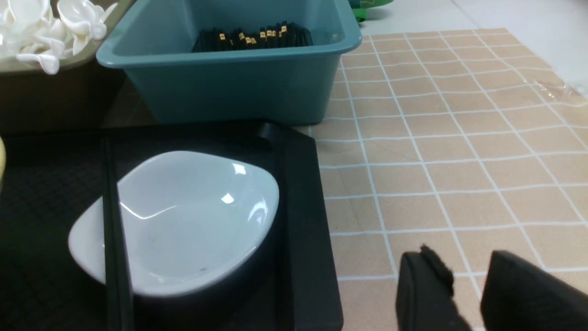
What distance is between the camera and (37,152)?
15.50 inches

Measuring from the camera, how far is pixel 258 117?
41.0 cm

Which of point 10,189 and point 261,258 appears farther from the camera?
point 10,189

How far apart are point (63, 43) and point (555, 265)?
18.81 inches

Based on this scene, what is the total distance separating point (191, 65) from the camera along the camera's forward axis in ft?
1.144

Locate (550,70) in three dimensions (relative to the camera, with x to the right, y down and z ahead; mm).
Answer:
(293, -122, 496)

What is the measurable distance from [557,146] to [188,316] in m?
0.346

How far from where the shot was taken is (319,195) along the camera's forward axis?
0.296m

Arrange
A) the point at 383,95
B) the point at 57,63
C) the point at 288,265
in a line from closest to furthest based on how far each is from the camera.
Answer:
the point at 288,265
the point at 57,63
the point at 383,95

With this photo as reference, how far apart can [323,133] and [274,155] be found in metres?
0.061

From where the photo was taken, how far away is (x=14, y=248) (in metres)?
0.306

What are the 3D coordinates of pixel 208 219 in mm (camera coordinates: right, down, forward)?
(-71, 35, 315)

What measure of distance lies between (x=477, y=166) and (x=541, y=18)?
0.403 metres

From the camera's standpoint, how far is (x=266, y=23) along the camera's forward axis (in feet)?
1.976

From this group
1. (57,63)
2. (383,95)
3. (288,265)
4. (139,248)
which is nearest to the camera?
(288,265)

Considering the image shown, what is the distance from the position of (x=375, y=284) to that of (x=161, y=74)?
0.244m

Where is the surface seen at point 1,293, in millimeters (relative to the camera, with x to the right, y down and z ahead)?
(-200, 80, 276)

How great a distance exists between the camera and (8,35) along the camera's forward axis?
405 millimetres

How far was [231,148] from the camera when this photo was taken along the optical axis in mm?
395

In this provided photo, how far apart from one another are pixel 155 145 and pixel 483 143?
308 mm

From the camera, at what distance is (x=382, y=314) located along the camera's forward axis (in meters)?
0.258

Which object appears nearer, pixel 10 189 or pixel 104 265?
pixel 104 265

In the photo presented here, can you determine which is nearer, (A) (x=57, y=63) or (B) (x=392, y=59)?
(A) (x=57, y=63)
